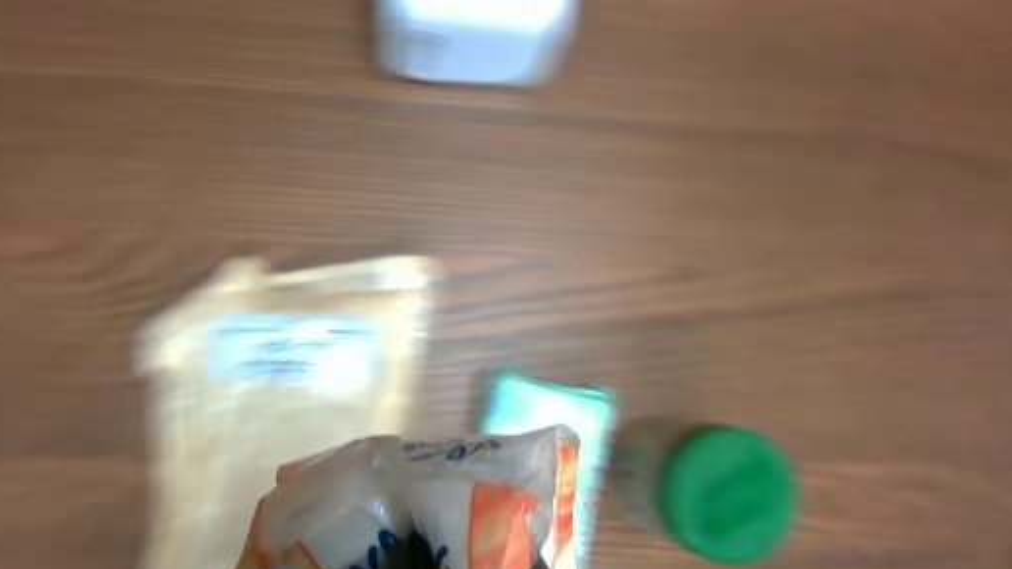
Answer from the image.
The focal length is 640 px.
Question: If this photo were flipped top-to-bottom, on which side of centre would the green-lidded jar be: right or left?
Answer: Right.

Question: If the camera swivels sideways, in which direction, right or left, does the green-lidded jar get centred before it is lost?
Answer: Right.

